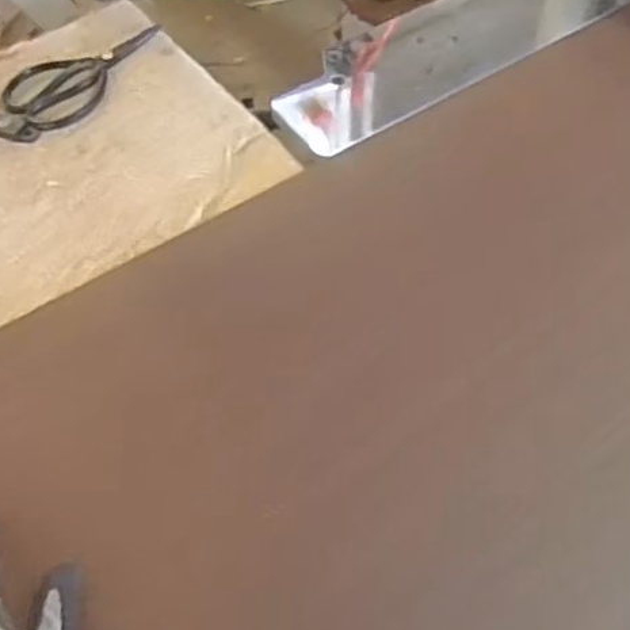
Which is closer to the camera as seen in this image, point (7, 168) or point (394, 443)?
point (394, 443)

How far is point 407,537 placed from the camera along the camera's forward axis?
0.66m

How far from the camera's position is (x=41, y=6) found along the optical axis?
116.9cm

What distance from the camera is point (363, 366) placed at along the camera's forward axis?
683 mm

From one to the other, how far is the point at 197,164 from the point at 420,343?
0.32m

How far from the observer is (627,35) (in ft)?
2.95

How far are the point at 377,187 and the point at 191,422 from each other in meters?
0.27

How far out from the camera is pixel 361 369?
0.68 meters

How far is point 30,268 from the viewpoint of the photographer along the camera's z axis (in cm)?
79.6

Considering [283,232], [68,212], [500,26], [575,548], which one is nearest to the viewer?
[575,548]

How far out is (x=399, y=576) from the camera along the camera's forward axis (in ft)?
2.13

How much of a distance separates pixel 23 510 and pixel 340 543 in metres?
0.23

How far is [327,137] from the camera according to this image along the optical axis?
137.0 centimetres

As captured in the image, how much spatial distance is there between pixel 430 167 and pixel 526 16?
1.791ft

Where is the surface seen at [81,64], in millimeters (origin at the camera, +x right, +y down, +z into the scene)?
(-256, -279, 938)

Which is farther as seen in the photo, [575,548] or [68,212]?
[68,212]

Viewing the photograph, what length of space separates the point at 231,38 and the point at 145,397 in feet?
6.26

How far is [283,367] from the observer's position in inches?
26.82

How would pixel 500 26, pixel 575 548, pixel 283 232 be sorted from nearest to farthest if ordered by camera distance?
pixel 575 548
pixel 283 232
pixel 500 26

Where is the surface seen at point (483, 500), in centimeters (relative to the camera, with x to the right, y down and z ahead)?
(13.1, 14.3, 65.4)

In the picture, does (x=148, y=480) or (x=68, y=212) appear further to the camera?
(x=68, y=212)

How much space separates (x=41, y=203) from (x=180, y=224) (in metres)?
0.14

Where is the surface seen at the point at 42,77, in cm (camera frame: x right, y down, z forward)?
(-29.2, -25.7, 91.9)
